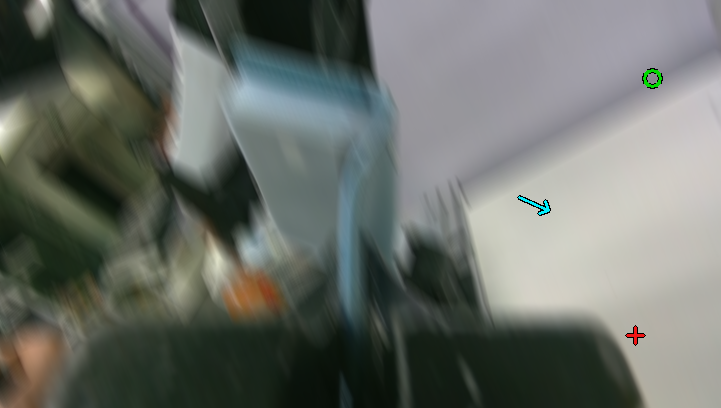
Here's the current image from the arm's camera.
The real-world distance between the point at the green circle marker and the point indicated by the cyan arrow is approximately 291 mm.
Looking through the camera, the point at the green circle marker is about 598 mm away.
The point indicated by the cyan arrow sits 566 mm from the camera.
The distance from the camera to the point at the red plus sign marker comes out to 374 mm.
